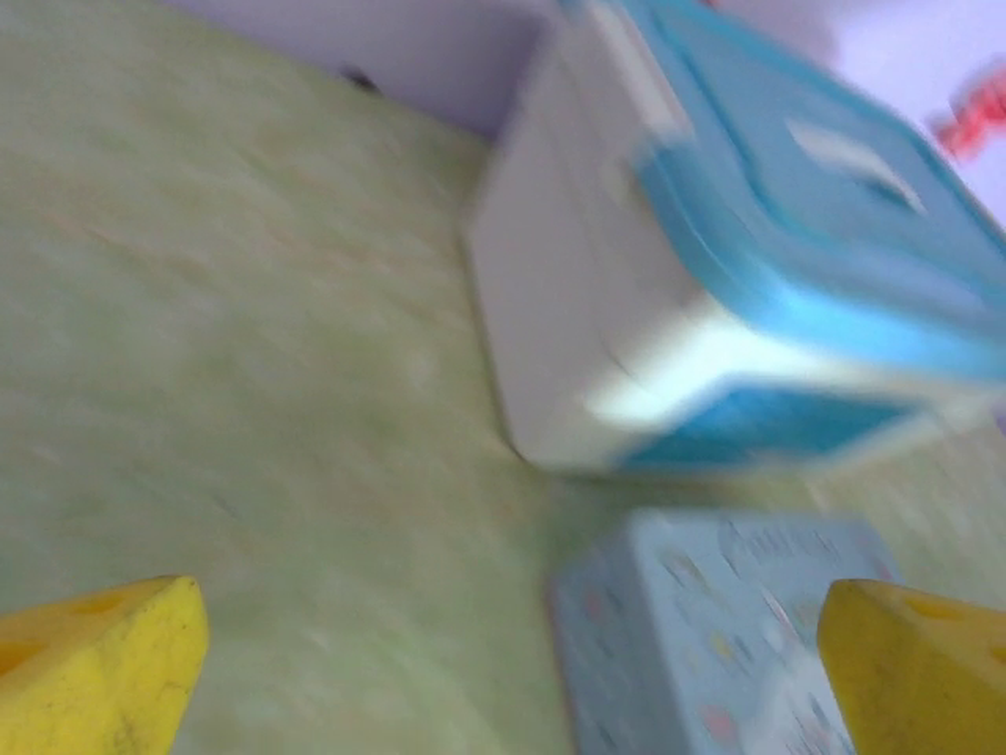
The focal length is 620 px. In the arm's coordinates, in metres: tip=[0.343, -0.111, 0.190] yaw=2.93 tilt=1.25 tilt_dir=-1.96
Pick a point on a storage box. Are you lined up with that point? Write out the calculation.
Storage box: at (739, 268)
Spot straight below the gripper: (269, 744)
Error right in the picture ≈ 0.081 m
Error up in the picture ≈ 0.115 m
Picture right, in the arm's axes = (cos(yaw), sin(yaw)) = (cos(2.93), sin(2.93)) = (-0.978, 0.210)
Picture up, in the arm's axes = (-sin(yaw), cos(yaw)) = (-0.210, -0.978)
Move = error right × picture right + error up × picture up = 0.081 × (-0.978, 0.210) + 0.115 × (-0.210, -0.978) = (-0.103, -0.095) m
Goal = tip + move = (0.343, -0.111) + (-0.103, -0.095) = (0.240, -0.206) m
Distance to move = √((-0.103)² + (-0.095)²) = 0.140 m
Lined up (within 0.02 m)? 0.140 ≥ 0.02, so no
